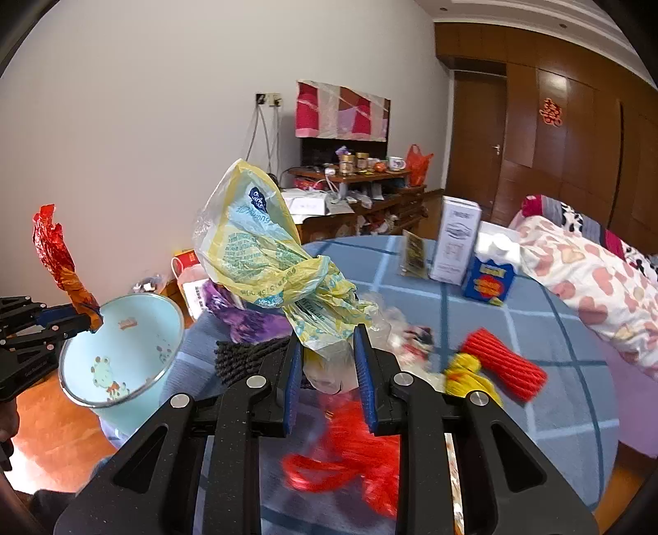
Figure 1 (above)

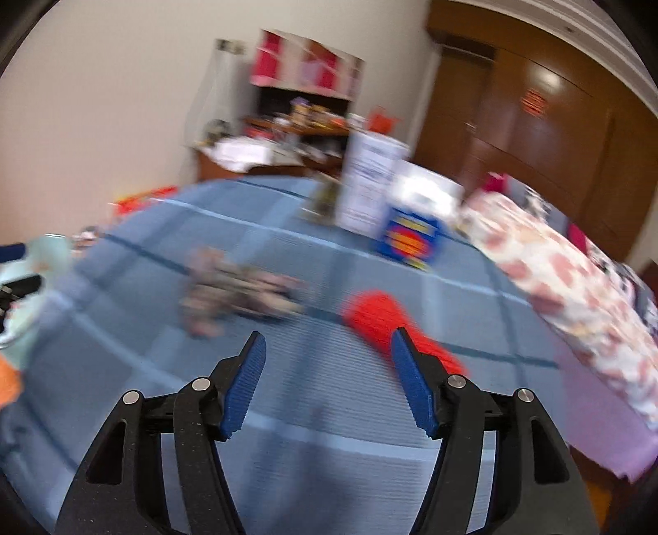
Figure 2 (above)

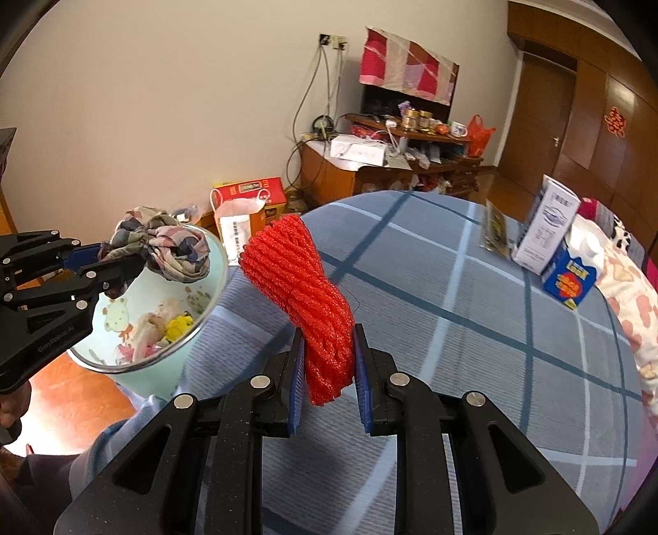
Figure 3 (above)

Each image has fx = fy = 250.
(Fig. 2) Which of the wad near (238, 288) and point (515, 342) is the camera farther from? Point (515, 342) is farther.
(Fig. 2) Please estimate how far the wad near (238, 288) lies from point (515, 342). Roughly 29.2 cm.
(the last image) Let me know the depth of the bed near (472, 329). The depth is 20.5 cm.
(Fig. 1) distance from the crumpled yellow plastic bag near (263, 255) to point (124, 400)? Straight line: 23.8 cm.
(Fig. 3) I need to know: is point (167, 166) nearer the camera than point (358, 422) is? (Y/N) N
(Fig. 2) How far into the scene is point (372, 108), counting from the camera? Roughly 231.5 cm.
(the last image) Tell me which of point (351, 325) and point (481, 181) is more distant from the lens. Probably point (481, 181).
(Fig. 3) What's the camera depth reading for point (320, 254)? 25.4 cm from the camera.
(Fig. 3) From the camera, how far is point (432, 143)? Its depth is about 144.3 cm.
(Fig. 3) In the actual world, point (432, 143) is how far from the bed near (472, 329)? Somewhere around 163.9 cm.
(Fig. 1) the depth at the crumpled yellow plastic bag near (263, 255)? Roughly 11.8 cm.
